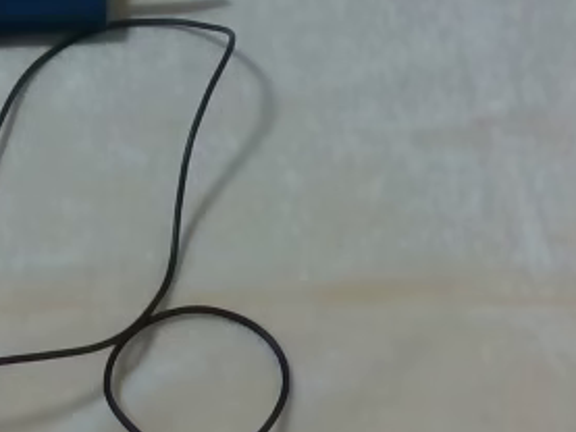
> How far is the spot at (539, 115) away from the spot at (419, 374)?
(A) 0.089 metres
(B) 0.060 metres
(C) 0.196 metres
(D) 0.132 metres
D
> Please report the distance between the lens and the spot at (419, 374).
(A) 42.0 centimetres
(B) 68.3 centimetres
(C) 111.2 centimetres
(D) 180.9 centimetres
A
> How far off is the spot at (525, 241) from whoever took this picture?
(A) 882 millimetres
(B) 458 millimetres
B
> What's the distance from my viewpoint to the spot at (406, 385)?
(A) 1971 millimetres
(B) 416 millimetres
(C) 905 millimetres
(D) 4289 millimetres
B
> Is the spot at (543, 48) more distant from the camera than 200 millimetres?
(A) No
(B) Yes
B
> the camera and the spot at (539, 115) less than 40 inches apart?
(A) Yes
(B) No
A
